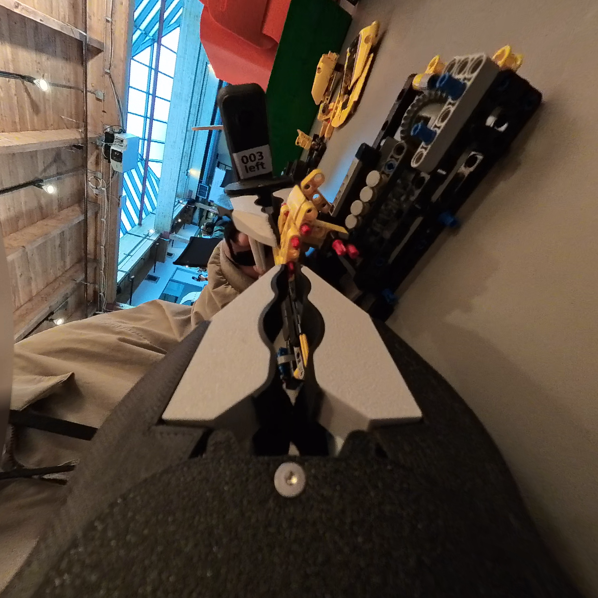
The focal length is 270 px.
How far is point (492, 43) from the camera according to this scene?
5.32 inches

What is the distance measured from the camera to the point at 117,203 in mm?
4730

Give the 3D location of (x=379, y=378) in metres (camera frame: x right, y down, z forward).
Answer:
(0.022, 0.022, 0.074)

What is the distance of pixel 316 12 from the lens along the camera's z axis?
1.396 feet

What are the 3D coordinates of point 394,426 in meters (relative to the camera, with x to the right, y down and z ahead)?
(0.022, 0.030, 0.063)

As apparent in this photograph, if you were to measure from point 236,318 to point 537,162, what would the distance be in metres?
0.12

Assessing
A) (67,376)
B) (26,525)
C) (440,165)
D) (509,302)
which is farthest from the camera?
(67,376)

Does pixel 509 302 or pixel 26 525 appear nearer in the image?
pixel 509 302

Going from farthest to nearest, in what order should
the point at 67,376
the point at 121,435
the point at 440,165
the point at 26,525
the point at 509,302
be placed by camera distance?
the point at 67,376 > the point at 26,525 > the point at 440,165 > the point at 509,302 > the point at 121,435

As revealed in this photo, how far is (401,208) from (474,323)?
0.208 ft

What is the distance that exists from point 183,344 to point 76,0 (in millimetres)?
5741

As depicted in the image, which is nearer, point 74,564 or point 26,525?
point 74,564

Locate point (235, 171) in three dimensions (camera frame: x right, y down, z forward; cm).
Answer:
(-7.1, -14.2, 29.3)

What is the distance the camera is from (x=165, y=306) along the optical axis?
523 millimetres

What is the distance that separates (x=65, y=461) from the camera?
33.1 centimetres

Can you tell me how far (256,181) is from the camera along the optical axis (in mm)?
285

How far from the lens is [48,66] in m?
3.25

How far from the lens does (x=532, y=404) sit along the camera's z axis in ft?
0.27

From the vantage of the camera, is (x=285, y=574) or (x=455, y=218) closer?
(x=285, y=574)

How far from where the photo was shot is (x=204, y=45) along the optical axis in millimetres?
630

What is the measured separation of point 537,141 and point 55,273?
19.942 feet

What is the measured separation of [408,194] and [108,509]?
0.15m

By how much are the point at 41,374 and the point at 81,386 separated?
63 mm
